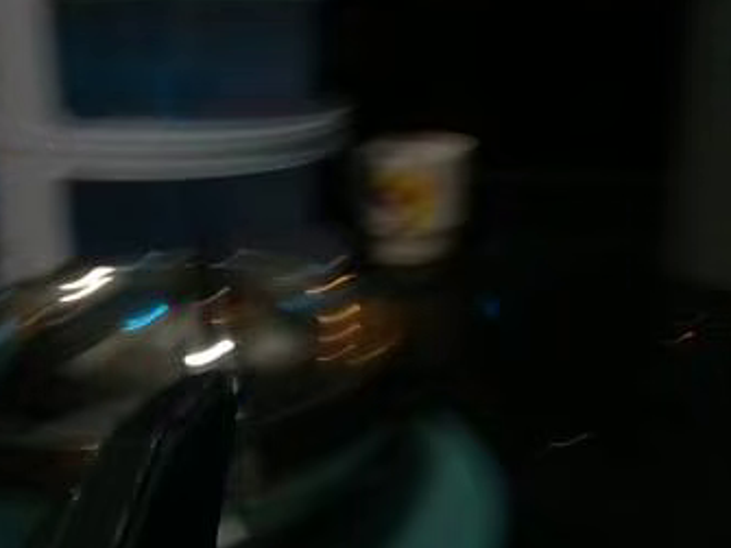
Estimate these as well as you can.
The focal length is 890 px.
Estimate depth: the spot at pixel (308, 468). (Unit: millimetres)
It's 293 mm away.

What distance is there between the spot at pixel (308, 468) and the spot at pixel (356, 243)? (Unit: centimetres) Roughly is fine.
~40 cm

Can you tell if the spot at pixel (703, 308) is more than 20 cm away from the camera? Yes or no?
yes

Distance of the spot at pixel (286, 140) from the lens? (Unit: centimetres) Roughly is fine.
Maybe 54 cm.

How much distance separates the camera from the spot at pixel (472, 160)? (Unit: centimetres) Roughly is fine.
Around 67 cm.

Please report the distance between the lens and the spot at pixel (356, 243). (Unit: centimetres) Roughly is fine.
It's roughly 68 cm from the lens.

